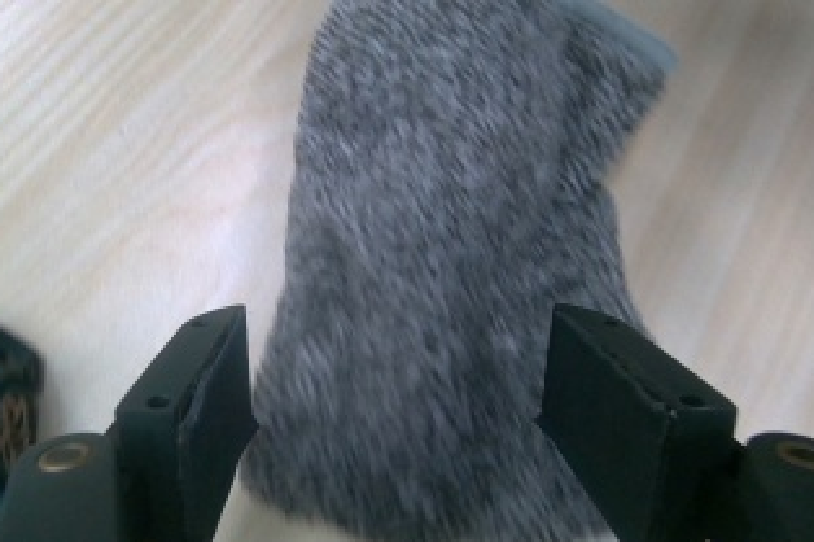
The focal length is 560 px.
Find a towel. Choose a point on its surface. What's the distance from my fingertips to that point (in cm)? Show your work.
Where the fingertips would meet: pixel (396, 343), depth ≈ 11.2 cm
Towel: pixel (444, 260), depth ≈ 14.6 cm
Ahead = object depth − fingertip depth = 14.6 − 11.2 = 3.4 cm
Right of the fingertips ≈ 1.6 cm
Down from the fingertips ≈ -2.0 cm
Straight-line distance = √(ahead² + right² + down²) = √(3.4² + 1.6² + (-2.0)²) = 4.3 cm
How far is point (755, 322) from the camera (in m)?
0.17
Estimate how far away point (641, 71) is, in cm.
18.0
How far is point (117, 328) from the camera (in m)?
0.15
